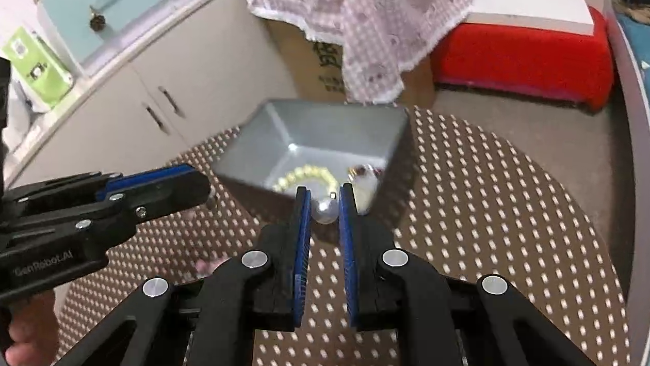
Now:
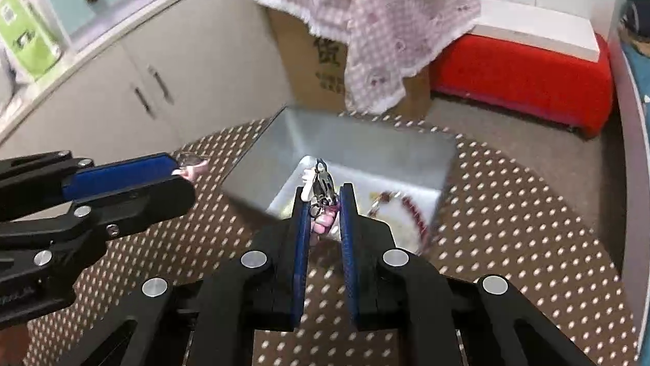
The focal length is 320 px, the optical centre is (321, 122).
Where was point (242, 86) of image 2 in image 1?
[250, 96]
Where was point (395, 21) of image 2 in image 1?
[387, 18]
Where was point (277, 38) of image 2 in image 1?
[279, 47]
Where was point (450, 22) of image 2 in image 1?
[443, 13]
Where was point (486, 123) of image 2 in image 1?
[490, 108]
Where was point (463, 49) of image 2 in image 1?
[460, 38]
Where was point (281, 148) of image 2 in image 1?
[268, 137]
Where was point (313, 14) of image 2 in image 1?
[307, 20]
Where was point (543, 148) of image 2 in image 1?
[550, 127]
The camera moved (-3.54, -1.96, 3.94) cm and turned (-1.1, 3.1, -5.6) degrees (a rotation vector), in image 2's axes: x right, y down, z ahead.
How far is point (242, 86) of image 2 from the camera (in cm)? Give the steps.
In image 1: (250, 96)
Lens distortion: small
Corrected for the turn = (250, 96) rotated by (1.1, -3.1, 5.6) degrees = (235, 82)
Shift in x = 235 - 242 = -7 px, too small to triangulate
Depth by eye: about 107.5 cm
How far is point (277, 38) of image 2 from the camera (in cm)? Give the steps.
In image 1: (279, 47)
Lens distortion: small
Corrected for the turn = (279, 47) rotated by (1.1, -3.1, 5.6) degrees = (269, 35)
Shift in x = 269 - 277 = -8 px, too small to triangulate
Depth by eye: about 112.2 cm
